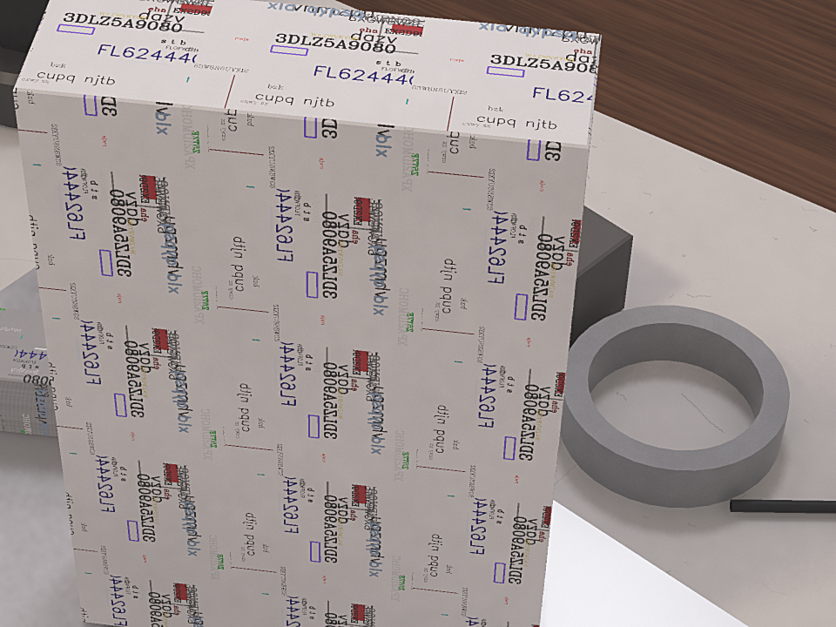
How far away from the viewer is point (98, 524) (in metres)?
0.848

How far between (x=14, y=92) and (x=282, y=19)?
0.091 m

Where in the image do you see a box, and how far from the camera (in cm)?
(306, 306), 75.2 cm

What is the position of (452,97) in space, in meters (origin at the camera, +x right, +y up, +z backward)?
(0.011, 0.068, -0.703)

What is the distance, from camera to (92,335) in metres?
0.775

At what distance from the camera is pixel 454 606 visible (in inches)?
33.67

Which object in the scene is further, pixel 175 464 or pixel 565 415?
pixel 565 415

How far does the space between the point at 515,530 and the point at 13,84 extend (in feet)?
1.320

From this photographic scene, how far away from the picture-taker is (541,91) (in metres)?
0.706

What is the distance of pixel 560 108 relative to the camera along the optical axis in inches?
27.58

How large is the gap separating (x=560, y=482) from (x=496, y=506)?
0.146m

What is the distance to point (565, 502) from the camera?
0.945m

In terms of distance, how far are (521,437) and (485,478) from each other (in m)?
0.026

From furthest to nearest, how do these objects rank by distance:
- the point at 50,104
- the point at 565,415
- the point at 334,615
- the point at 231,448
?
the point at 565,415 > the point at 334,615 > the point at 231,448 > the point at 50,104

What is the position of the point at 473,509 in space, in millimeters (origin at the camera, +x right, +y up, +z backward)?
(20, -72, -814)

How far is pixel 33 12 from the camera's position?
3.544 ft

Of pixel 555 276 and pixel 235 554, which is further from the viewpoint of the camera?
pixel 235 554

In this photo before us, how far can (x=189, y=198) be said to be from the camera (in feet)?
2.375
